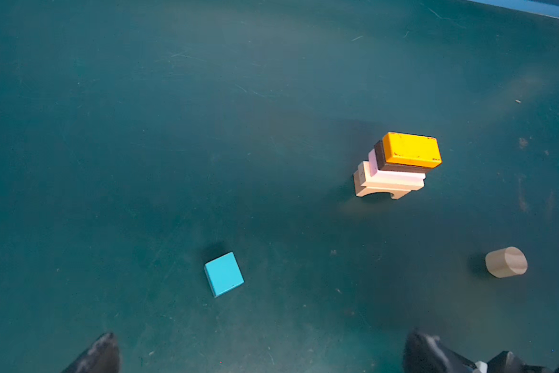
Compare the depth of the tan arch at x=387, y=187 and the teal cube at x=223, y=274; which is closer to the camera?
The teal cube, by the look of it.

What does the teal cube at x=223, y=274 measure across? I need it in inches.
Probably around 1.3 in.

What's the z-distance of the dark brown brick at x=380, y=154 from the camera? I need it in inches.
Looks like 13.8 in.

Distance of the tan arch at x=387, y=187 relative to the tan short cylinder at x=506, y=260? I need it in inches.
roughly 6.2 in

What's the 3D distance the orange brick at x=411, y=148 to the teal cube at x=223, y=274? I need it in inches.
About 9.0 in apart.

